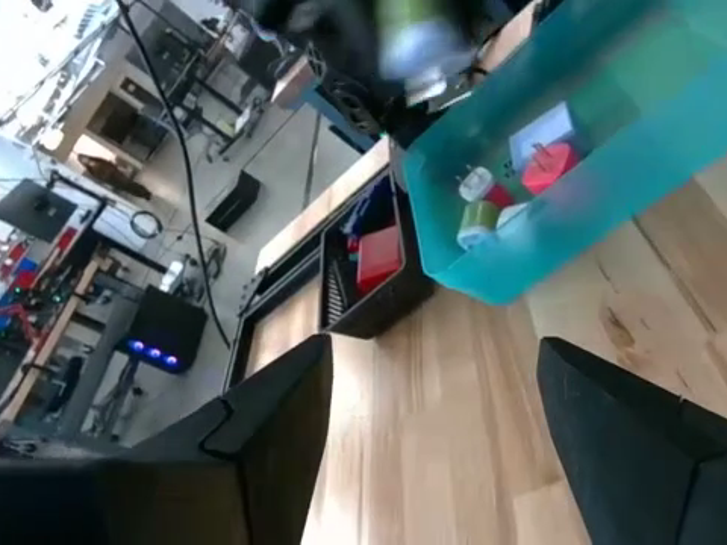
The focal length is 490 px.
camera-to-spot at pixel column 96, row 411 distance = 321 centimeters
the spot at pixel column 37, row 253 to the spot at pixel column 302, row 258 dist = 352 centimeters
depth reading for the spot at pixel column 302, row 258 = 70 centimeters
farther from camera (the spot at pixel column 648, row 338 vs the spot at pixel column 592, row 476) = The spot at pixel column 648, row 338
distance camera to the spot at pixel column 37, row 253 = 350 centimeters
